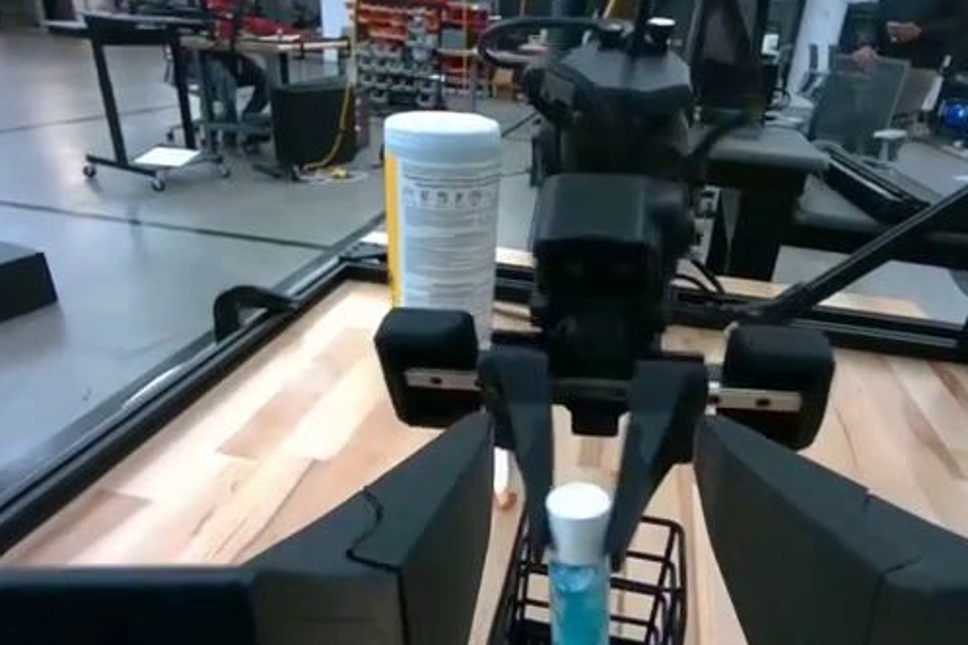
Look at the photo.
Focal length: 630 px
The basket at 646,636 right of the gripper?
Yes.

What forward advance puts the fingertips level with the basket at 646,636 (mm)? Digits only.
155

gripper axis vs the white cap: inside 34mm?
No.

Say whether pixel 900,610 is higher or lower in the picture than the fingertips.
Lower.

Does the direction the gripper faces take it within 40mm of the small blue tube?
No.

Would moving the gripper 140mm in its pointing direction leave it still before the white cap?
No.

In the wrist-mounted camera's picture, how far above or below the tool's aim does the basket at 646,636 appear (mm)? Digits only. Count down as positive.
+207

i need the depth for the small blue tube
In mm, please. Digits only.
208

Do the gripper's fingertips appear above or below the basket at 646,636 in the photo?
Above.

